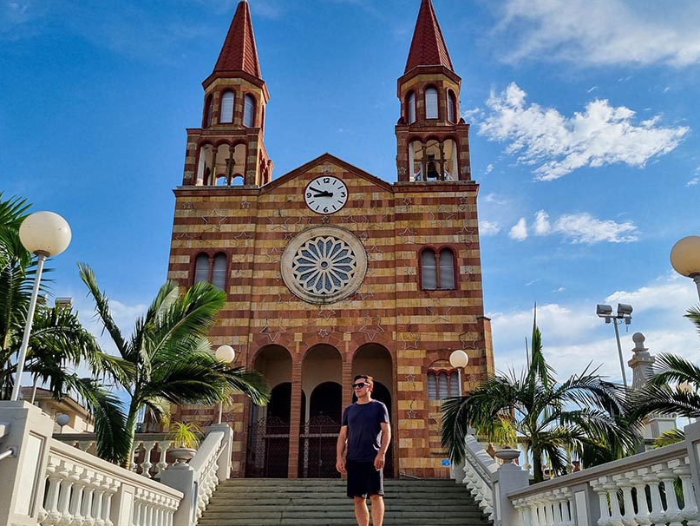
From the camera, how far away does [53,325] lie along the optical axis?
1272 centimetres

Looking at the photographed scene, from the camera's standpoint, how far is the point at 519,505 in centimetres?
1138

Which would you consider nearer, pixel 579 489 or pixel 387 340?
pixel 579 489

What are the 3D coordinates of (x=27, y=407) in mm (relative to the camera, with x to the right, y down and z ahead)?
(-2879, 1289, 6157)

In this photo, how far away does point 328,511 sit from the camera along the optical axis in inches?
565

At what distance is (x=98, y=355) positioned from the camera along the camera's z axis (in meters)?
12.9

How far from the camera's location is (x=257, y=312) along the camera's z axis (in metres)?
23.9

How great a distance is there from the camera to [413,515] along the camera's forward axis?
14.2 meters

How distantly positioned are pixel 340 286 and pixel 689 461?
1809 centimetres

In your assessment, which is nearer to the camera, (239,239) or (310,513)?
(310,513)

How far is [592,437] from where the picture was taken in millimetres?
14168

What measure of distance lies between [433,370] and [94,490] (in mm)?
16011

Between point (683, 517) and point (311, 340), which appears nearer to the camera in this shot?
point (683, 517)

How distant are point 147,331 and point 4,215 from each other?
3897 mm

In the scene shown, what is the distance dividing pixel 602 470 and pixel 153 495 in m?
6.14

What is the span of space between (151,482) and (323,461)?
13101 mm

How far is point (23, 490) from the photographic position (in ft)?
19.7

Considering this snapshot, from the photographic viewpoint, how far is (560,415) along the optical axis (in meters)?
14.0

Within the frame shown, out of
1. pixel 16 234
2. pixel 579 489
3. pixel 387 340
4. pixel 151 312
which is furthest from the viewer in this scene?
pixel 387 340

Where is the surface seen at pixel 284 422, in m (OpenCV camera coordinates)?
(-2.19, 5.36, 23.29)

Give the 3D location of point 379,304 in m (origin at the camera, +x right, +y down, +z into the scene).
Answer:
(1.02, 1.42, 23.91)

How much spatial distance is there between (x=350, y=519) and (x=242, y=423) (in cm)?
882

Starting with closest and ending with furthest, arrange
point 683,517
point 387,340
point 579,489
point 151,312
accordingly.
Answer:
1. point 683,517
2. point 579,489
3. point 151,312
4. point 387,340
